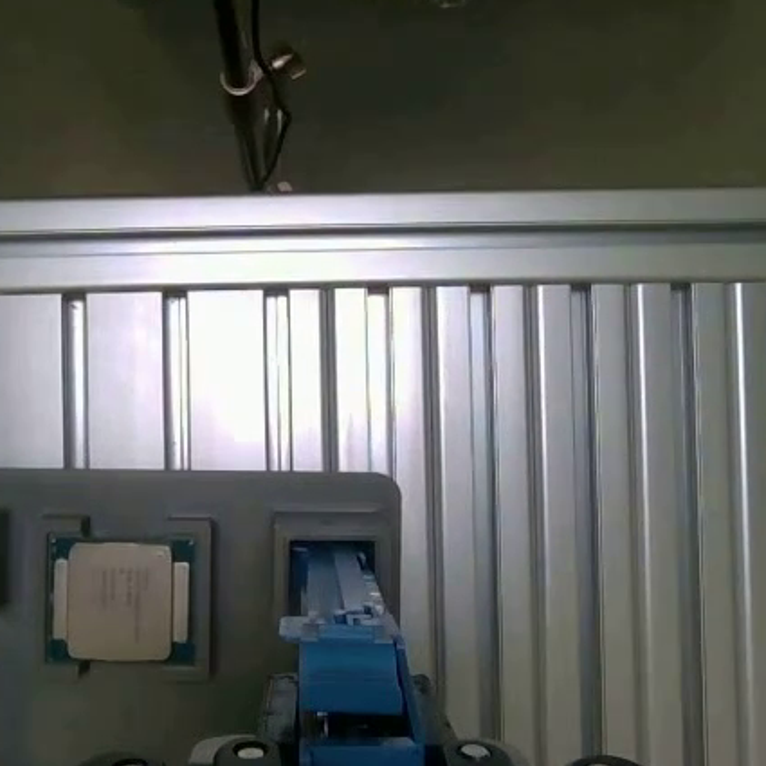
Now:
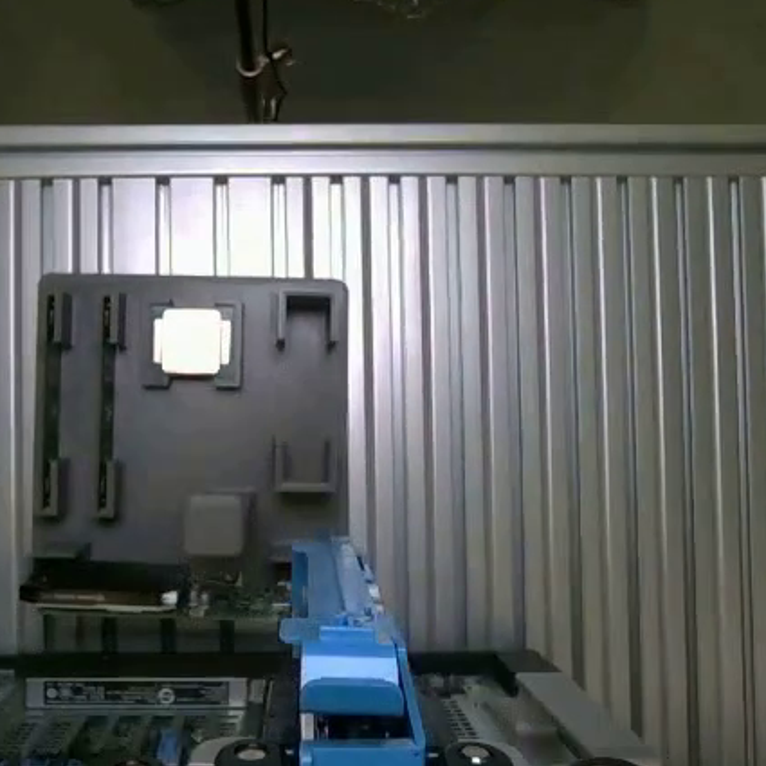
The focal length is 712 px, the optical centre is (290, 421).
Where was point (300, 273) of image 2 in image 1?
[315, 459]
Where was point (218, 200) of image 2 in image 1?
[173, 329]
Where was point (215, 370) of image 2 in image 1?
[163, 654]
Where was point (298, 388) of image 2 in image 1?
hidden
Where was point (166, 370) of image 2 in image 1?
[76, 654]
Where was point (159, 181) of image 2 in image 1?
[68, 297]
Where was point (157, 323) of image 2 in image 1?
[61, 567]
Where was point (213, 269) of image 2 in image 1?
[163, 454]
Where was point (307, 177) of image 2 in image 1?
[328, 286]
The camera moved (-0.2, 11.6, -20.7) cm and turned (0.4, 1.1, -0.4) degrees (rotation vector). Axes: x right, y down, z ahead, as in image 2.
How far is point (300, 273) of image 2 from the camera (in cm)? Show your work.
Same point in image 1: (315, 459)
Lens distortion: small
Without the rotation = (315, 459) rotated by (-0.4, -1.1, 0.4) degrees = (301, 464)
Disparity in y = 464 − 273 = 191 px
Pixels from centre = 464 − 421 = 43 px
Depth = (focal length × move down − pixels from centre × move ahead) ÷ disparity = (712 × 11.6 − 43 × (-20.7)) ÷ 191 = (8259.2 − (-890.1)) ÷ 191 = 9149.3 ÷ 191 = 47.9 cm
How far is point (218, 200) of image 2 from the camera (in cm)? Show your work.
Same point in image 1: (173, 329)
Lens distortion: small
Without the rotation = (173, 329) rotated by (-0.4, -1.1, 0.4) degrees = (160, 333)
Disparity in y = 333 − 200 = 133 px
Pixels from centre = 333 − 421 = -88 px
Depth = (focal length × move down − pixels from centre × move ahead) ÷ disparity = (712 × 11.6 − (-88) × (-20.7)) ÷ 133 = (8259.2 − 1821.6) ÷ 133 = 6437.6 ÷ 133 = 48.4 cm
